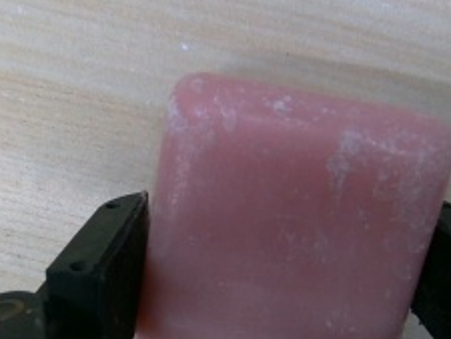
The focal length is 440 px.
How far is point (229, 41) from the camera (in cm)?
10.0
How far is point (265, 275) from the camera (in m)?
0.071
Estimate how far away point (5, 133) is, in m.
0.110
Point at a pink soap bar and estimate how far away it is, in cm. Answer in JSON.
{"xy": [303, 175], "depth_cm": 6.8}
